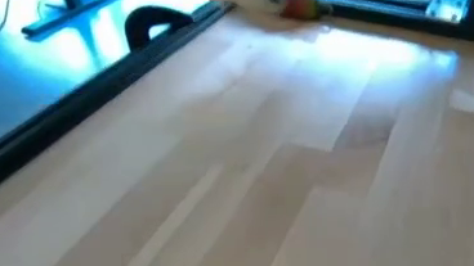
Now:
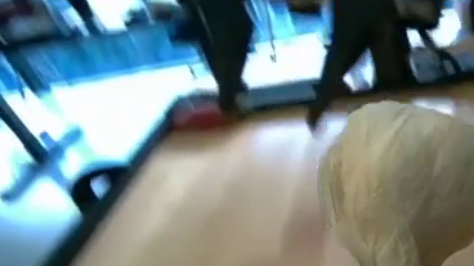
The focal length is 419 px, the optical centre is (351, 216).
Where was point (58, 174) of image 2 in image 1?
[86, 28]
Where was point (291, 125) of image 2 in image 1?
[366, 37]
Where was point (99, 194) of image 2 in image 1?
[154, 37]
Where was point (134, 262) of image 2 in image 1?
[180, 115]
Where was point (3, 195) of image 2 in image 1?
[25, 30]
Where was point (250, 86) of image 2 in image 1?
out of view
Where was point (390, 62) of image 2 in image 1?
out of view
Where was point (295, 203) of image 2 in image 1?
[357, 111]
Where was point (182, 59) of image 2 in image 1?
out of view
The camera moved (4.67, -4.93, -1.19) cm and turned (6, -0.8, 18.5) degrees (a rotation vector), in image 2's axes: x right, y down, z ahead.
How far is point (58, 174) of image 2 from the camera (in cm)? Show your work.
Same point in image 1: (86, 28)
Lens distortion: small
With the camera's turn undone = (86, 28) rotated by (-6, 0.8, -18.5) degrees = (64, 167)
Disparity in y = 167 - 174 = -7 px, too small to triangulate
Depth by eye ≈ 251.0 cm
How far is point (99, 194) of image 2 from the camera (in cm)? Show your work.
Same point in image 1: (154, 37)
Lens distortion: small
With the camera's turn undone = (154, 37) rotated by (-6, 0.8, -18.5) degrees = (129, 154)
Disparity in y = 154 - 194 = -40 px
Pixels from centre = 154 - 216 = -62 px
Depth = (focal length * move down - pixels from centre * move ahead) / disparity = (419 * (-4.93) - (-62) * (-1.19)) / (-40) = (-2065.67 - 73.78) / (-40) = -2139.45 / (-40) = 53.5 cm
